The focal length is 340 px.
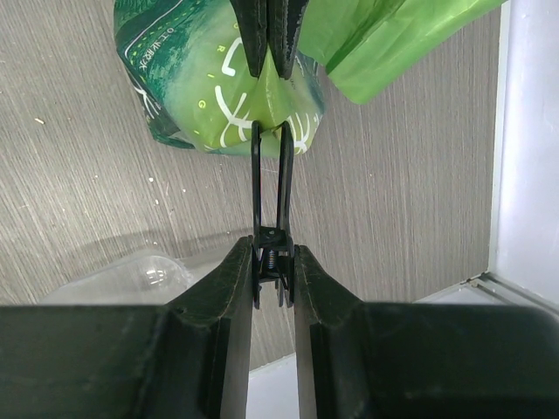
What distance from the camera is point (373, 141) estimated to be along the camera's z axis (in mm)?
380

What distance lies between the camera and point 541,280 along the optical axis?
0.475 m

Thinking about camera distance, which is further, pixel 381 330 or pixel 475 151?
pixel 475 151

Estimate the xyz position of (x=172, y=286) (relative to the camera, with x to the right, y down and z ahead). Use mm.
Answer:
(-100, 72, 315)

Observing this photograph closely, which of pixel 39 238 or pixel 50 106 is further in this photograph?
pixel 39 238

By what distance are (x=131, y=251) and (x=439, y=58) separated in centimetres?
38.7

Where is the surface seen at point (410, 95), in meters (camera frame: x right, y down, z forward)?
(0.146, -0.127, 0.381)

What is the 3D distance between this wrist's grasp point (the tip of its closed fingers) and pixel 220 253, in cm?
19.9

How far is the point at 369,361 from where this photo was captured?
0.101ft

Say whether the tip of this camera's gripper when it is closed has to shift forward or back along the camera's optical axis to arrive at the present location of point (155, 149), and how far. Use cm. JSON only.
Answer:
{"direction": "forward", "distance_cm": 15.5}

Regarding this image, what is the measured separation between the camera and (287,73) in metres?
0.134

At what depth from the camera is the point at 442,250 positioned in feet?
1.528

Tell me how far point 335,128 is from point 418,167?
0.412ft

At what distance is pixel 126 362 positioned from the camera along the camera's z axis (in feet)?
0.100

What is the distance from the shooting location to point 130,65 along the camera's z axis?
7.18 inches

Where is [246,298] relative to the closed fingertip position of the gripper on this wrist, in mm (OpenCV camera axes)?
(-6, 4, -65)

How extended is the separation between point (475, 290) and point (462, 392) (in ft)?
1.900

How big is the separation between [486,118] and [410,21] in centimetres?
35.5

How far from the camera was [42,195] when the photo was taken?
28.3 centimetres

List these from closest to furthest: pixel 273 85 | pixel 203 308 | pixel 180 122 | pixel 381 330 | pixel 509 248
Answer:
1. pixel 381 330
2. pixel 203 308
3. pixel 273 85
4. pixel 180 122
5. pixel 509 248

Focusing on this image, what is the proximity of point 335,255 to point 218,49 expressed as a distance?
0.294 m

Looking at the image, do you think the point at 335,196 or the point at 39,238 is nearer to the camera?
the point at 39,238

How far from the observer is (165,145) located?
306 mm

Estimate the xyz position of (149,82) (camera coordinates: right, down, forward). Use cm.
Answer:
(-6.8, -6.5, 17.5)

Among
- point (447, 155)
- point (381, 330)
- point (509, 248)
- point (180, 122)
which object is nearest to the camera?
point (381, 330)

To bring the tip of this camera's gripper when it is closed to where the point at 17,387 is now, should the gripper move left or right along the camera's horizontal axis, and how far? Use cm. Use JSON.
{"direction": "left", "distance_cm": 2.0}

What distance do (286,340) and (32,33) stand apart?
1.259ft
